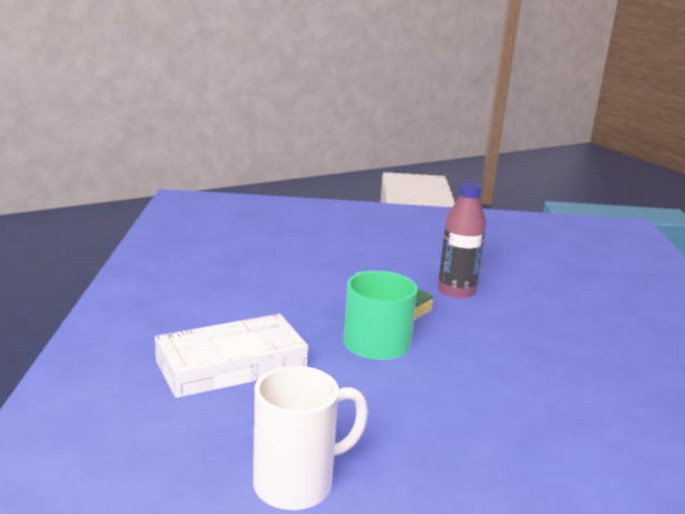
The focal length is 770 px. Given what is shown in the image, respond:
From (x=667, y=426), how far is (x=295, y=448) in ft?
1.37

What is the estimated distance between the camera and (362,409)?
692mm

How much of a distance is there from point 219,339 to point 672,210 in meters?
2.25

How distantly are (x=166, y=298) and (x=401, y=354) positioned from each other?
32.2 cm

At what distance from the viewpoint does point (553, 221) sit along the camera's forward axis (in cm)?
136.7

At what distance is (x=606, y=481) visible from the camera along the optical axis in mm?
722

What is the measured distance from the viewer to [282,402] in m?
0.69

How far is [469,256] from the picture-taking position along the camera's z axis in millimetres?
1034

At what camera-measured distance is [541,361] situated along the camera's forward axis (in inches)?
36.07

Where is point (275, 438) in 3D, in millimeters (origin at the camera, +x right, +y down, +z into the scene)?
(-55, 150, 635)

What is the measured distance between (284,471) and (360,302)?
0.28 m

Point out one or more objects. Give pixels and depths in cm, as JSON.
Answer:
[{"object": "bottle", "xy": [462, 244], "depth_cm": 102.7}, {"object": "box", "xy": [228, 353], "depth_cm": 82.5}, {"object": "mug", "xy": [379, 318], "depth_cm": 87.6}]

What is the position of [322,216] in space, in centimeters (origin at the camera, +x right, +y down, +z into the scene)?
(-3.4, -6.9, 131.5)

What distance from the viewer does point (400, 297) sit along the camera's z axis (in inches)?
37.03

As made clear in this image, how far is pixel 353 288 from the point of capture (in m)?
0.93

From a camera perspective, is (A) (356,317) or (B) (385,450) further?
(A) (356,317)

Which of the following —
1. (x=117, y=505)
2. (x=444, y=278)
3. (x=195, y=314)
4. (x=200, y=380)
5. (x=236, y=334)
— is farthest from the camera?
(x=444, y=278)

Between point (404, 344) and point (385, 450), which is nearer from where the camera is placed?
point (385, 450)
